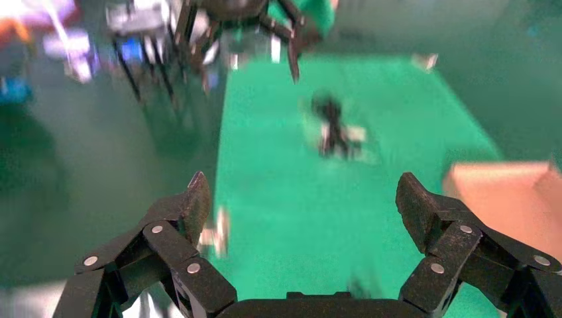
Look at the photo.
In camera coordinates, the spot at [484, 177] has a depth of 55.0 cm.
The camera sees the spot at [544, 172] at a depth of 54.1 cm.
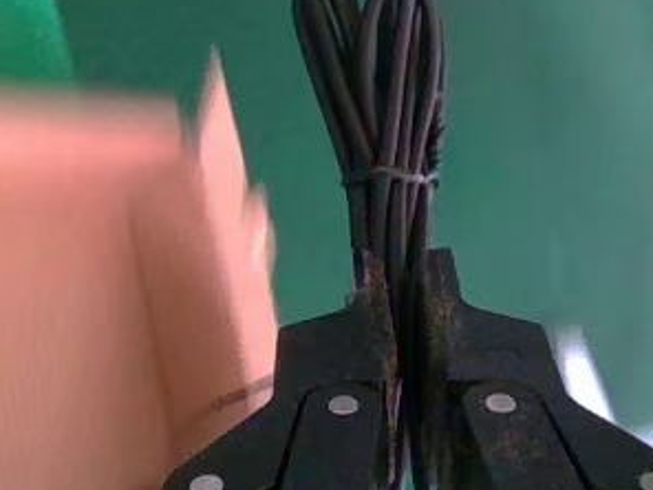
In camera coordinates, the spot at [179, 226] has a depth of 42.2 cm.
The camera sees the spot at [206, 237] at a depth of 41.0 cm.
